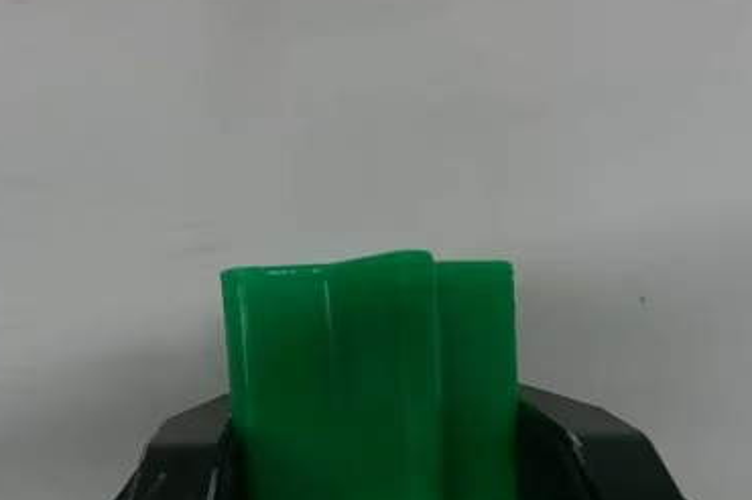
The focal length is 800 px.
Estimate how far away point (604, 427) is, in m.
0.076
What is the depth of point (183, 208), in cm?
10.4
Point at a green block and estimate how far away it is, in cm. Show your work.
Position in the image: (374, 362)
Edge pixels: (233, 407), (517, 396)
Size in pixels = sqrt((517 - 233)^2 + (407 - 396)^2) = 284 px
Real size: about 3.0 cm
Depth = focal length * real size / size in pixels = 800 * 3.0 / 284 = 8.5 cm
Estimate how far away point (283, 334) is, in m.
0.083
